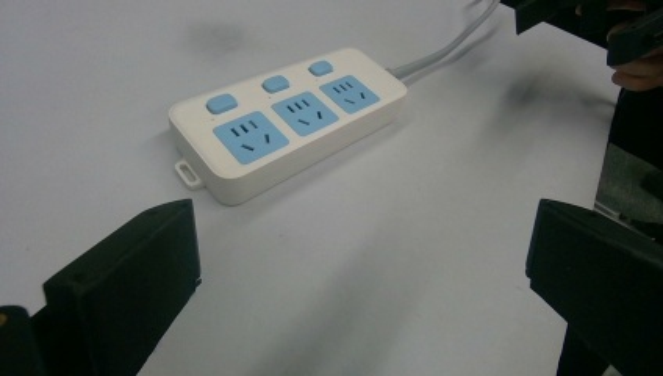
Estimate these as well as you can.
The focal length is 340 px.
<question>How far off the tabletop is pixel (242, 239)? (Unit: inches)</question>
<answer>about 0.0 inches</answer>
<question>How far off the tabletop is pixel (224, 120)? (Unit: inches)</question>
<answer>about 1.1 inches</answer>
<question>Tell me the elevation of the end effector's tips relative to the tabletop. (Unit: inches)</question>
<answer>about 3.5 inches</answer>
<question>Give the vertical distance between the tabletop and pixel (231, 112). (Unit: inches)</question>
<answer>about 1.1 inches</answer>
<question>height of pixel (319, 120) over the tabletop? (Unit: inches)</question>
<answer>about 1.2 inches</answer>
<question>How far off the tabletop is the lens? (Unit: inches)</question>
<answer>about 7.1 inches</answer>
